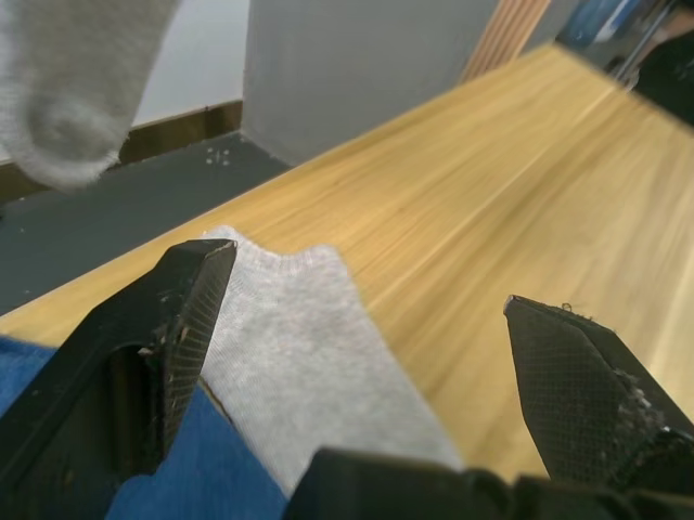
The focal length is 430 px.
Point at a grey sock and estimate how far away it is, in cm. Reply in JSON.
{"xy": [301, 371], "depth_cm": 20.3}
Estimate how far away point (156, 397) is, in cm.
6.5
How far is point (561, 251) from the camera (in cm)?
27.4
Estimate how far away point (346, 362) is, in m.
0.21
